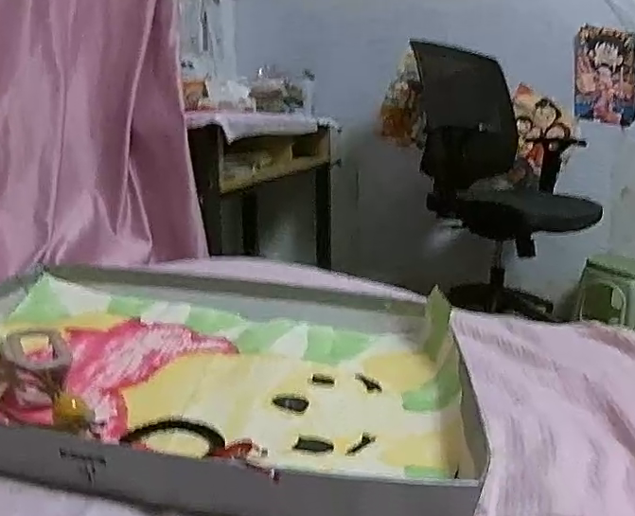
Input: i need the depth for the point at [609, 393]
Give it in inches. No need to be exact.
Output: 16 inches
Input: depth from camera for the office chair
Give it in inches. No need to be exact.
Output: 70 inches
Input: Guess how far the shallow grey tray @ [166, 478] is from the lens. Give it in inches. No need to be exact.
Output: 9 inches
